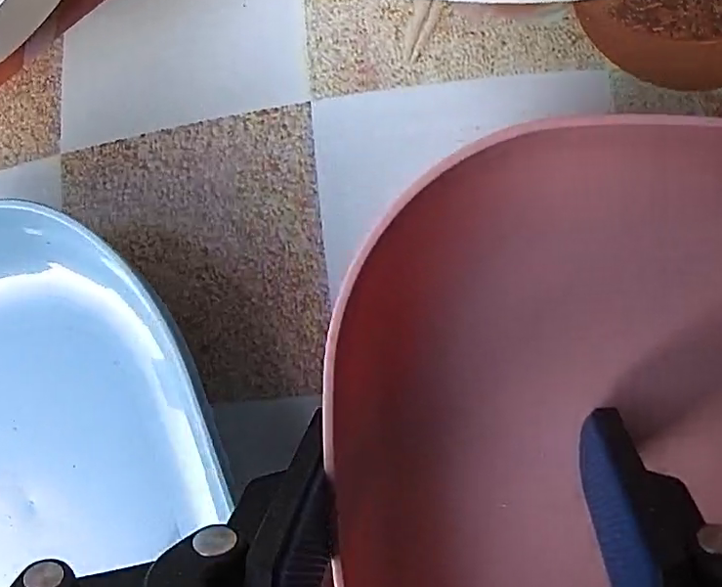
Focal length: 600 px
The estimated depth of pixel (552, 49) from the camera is 97 mm.
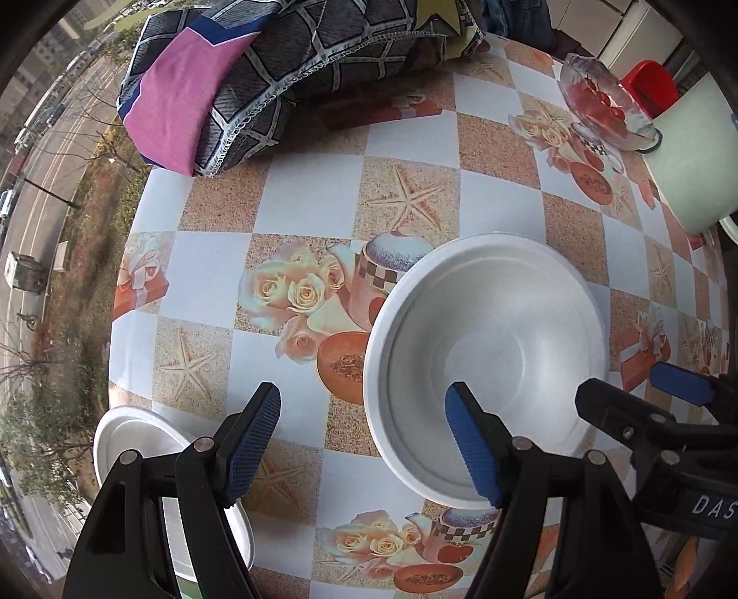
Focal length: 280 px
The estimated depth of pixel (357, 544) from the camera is 144 mm.
